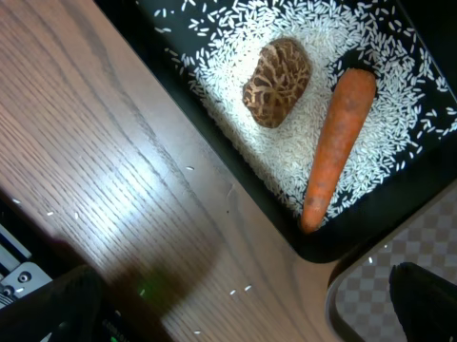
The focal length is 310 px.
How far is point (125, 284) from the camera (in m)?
0.286
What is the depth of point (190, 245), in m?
0.277
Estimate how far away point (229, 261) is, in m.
0.282
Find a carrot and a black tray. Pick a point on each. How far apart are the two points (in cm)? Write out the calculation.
Carrot: at (356, 86), depth ≈ 22.0 cm
Black tray: at (439, 19), depth ≈ 21.8 cm
Offset in the image plane ≈ 7.6 cm
Depth offset = 22.0 - 21.8 = 0.2 cm
Total distance = √(offset in the image plane² + depth offset²) = √(7.6² + 0.2²) = 7.6 cm
